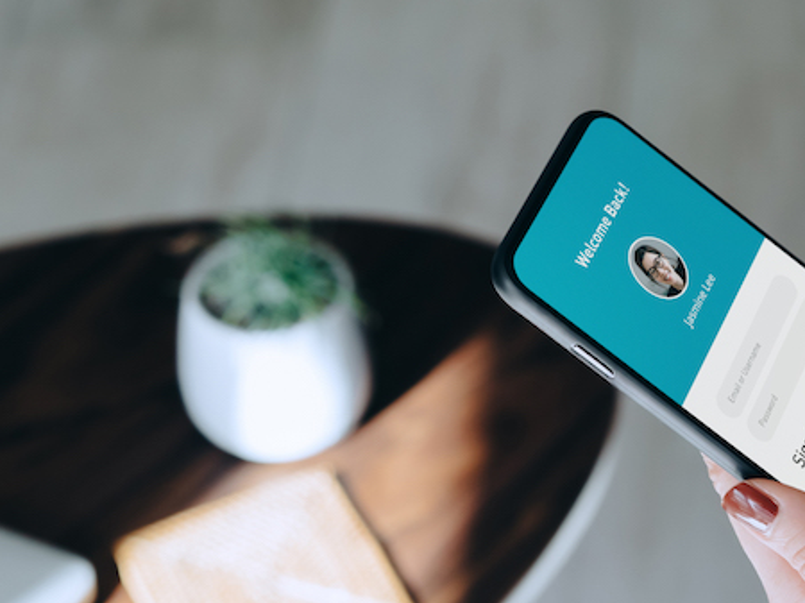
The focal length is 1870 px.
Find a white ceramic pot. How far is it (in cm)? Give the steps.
Pixel: (271, 376)
Opposite edges: (179, 355), (367, 398)
Size in the image = sqrt((367 - 179)^2 + (398 - 355)^2) = 193 px
True size ≈ 6.9 cm
Depth = focal length * true size / size in the image = 1870 * 6.9 / 193 = 66.9 cm
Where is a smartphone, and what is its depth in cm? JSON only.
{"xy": [754, 351], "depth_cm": 54.4}
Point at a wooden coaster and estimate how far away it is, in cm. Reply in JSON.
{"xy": [262, 586], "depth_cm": 66.6}
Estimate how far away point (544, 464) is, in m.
0.71
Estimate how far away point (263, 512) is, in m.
0.69
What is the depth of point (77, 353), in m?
0.74
